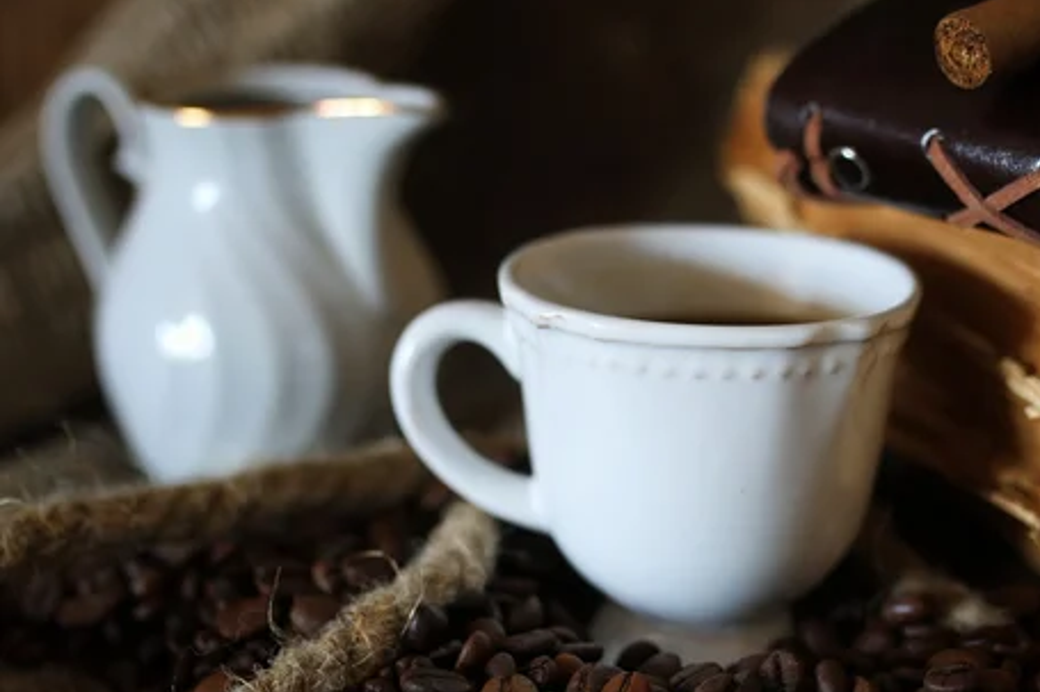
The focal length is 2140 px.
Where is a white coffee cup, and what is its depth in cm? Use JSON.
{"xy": [680, 412], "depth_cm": 37.6}
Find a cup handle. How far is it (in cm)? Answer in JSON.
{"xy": [433, 419], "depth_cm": 41.7}
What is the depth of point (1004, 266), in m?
0.411
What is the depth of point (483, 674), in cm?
38.0
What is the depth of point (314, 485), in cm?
43.0
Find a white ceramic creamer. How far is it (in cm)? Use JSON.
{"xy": [243, 261], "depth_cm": 45.1}
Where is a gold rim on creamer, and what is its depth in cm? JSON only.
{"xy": [289, 108], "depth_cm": 45.8}
